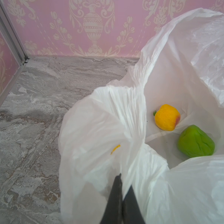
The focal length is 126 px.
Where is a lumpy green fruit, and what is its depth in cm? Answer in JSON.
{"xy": [196, 143], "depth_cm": 27.7}
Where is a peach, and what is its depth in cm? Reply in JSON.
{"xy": [167, 117], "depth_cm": 33.3}
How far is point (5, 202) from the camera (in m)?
0.238
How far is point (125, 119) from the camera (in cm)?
12.2
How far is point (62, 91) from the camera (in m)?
0.431
